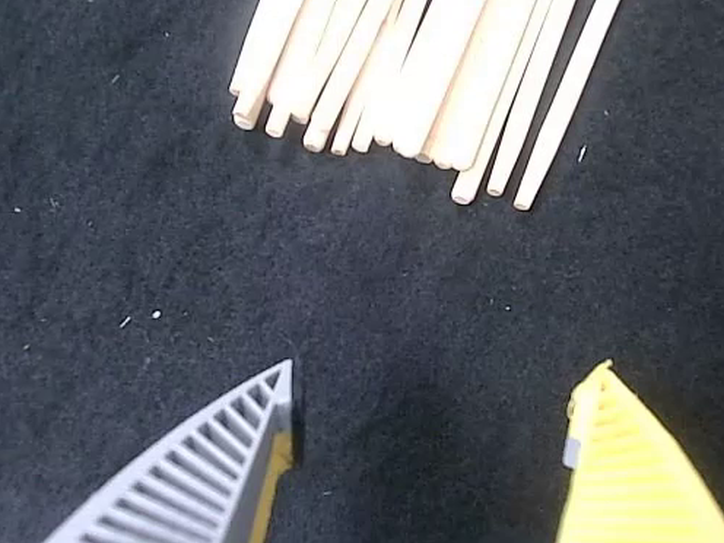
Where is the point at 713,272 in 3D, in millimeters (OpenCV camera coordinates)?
(79, 0, 155)

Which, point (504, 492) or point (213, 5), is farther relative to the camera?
point (213, 5)

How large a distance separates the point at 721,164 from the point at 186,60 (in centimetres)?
13.9

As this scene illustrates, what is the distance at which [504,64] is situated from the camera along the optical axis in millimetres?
167

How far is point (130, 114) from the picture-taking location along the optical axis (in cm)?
17.8

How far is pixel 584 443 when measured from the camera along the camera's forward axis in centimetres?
11.8

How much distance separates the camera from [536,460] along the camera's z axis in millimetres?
145

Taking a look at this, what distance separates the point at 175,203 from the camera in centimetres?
16.9

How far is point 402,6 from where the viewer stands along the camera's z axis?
0.174 meters

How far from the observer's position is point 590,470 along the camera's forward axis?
0.363 ft

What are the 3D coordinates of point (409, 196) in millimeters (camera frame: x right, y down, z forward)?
(12, -19, 165)

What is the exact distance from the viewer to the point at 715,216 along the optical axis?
0.520 ft

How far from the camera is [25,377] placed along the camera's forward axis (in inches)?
6.24

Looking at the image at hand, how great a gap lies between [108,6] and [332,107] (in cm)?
7.8

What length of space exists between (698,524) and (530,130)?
101mm

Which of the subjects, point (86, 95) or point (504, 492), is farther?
point (86, 95)

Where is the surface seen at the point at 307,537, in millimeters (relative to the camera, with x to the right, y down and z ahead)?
(-12, 58, 143)

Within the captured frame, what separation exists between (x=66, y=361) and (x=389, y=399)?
0.259 ft

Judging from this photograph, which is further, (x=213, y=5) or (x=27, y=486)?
(x=213, y=5)

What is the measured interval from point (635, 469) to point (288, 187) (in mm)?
102

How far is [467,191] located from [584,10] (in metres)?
0.058
